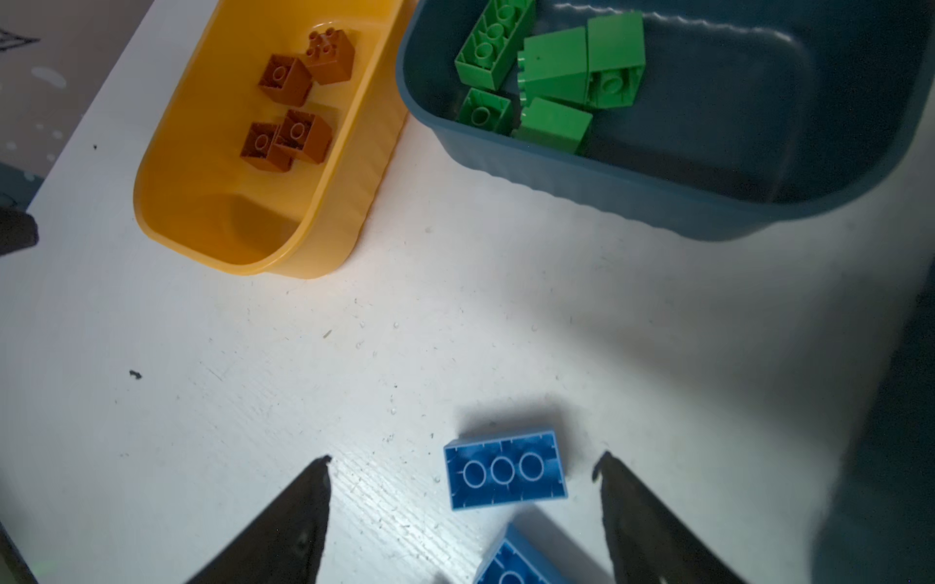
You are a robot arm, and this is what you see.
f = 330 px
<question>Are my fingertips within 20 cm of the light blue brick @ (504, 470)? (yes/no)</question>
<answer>Yes.</answer>
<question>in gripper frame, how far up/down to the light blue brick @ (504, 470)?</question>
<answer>8.2 cm down.</answer>
